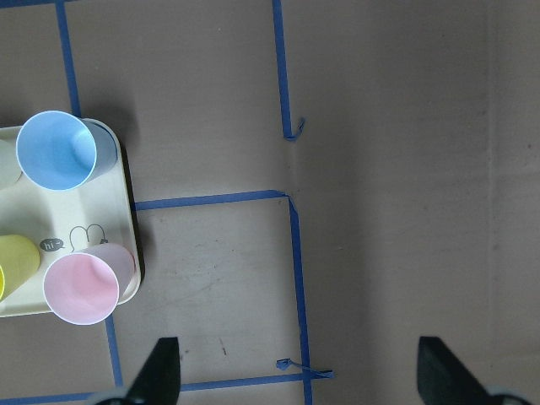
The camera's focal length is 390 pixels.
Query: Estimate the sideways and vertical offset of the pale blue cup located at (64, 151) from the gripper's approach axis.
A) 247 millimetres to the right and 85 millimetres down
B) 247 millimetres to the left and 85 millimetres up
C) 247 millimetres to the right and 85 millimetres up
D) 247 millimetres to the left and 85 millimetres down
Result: B
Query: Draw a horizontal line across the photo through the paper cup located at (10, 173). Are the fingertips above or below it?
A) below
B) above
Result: A
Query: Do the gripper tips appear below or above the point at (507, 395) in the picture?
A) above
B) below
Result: A
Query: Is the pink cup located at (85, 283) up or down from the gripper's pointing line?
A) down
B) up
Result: A
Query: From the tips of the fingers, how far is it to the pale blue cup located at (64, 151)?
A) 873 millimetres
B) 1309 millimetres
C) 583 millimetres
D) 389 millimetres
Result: D
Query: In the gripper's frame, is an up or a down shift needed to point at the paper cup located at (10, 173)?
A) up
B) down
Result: A
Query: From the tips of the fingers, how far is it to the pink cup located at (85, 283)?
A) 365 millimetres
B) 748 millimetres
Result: A
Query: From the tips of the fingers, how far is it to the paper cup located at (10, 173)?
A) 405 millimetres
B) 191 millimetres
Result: A
